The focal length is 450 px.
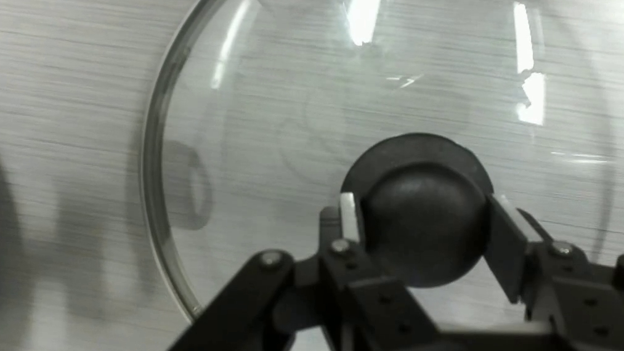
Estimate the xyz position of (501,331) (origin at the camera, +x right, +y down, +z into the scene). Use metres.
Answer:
(0.041, 0.034, 0.096)

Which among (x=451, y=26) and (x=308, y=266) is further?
(x=451, y=26)

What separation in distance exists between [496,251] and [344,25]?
0.421 ft

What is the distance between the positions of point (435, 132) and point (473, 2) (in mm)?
63

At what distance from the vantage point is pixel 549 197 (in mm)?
221

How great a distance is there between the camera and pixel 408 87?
0.219m

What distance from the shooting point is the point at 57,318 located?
281 mm

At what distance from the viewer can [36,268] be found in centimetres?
27.6

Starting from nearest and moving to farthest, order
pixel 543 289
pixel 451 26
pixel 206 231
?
pixel 543 289 → pixel 451 26 → pixel 206 231

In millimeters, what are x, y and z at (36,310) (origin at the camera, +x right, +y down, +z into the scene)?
(-165, 81, 282)

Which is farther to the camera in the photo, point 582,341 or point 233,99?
point 233,99

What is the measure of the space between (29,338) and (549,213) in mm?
310

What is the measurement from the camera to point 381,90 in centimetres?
22.1

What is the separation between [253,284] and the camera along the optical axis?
0.356 feet

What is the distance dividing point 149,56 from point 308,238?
125 mm

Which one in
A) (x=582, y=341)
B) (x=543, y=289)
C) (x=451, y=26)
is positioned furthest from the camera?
(x=451, y=26)

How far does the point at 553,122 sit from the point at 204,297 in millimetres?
205

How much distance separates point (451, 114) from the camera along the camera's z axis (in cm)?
22.0

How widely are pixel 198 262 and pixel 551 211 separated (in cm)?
18.8

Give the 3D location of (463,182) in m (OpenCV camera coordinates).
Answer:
(0.051, 0.002, 0.150)

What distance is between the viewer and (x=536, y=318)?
4.55 inches

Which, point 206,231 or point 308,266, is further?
point 206,231

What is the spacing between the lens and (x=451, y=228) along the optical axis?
0.150 metres
